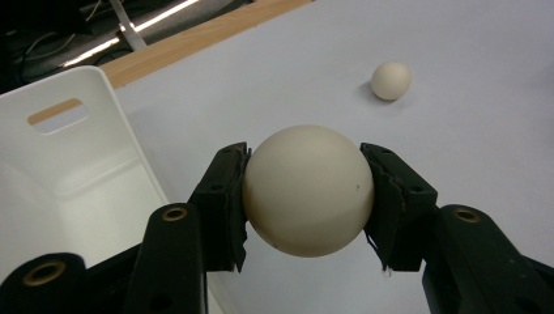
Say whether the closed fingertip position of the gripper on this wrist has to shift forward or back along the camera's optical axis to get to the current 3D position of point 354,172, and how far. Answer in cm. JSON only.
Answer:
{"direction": "back", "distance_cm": 2.9}

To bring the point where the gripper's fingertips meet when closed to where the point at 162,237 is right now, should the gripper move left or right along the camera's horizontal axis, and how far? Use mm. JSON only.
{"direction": "left", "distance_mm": 35}

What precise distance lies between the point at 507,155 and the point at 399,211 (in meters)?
0.268

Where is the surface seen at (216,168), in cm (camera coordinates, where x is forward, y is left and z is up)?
(8.9, 1.9, -0.3)

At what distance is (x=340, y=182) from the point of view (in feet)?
0.264

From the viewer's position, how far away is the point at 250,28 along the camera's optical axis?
451 mm

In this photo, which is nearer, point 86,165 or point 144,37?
point 86,165

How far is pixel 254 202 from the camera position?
0.085 meters

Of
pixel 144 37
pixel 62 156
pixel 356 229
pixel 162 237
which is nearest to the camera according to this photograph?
pixel 162 237

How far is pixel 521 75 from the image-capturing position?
0.327 metres

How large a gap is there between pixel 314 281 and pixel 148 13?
1.966 meters

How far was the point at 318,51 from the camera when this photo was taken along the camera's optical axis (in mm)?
371

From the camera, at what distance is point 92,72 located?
0.721ft

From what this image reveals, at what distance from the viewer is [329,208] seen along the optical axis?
78mm

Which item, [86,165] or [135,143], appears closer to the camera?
[135,143]

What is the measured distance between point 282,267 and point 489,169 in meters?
0.207

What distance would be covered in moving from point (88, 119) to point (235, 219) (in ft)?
0.754

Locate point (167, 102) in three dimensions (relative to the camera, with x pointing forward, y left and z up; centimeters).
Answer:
(33.0, 12.7, 6.4)

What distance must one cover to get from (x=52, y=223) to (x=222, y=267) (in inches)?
9.02

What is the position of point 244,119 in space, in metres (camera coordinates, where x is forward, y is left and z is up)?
(0.308, 0.035, 0.041)

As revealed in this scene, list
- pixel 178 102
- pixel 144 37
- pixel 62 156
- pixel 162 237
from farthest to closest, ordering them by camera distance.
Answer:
1. pixel 144 37
2. pixel 178 102
3. pixel 62 156
4. pixel 162 237

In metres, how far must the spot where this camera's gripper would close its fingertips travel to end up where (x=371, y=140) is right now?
0.191

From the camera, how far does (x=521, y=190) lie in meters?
0.244

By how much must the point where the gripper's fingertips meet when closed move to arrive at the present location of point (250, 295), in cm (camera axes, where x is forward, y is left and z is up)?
(9.3, 2.9, -9.3)

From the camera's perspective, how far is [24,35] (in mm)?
1625

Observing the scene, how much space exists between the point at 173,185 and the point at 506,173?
0.305 m

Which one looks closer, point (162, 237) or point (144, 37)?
point (162, 237)
